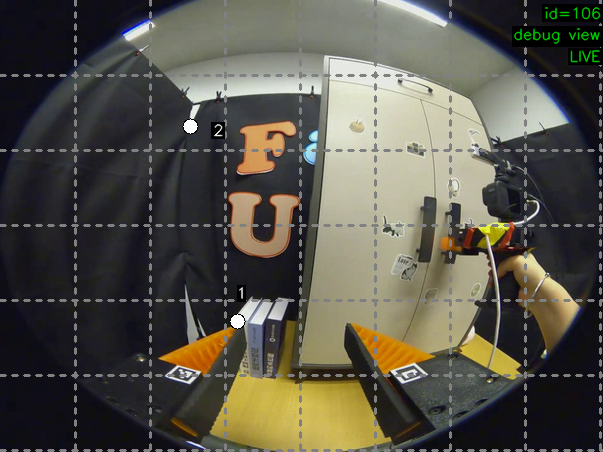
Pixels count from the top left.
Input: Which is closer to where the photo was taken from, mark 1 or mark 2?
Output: Between mark 1 and mark 2, the one more in the foreground is mark 1.
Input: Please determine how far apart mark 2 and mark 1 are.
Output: A string stretched from mark 2 to mark 1 would measure 110.3 cm.
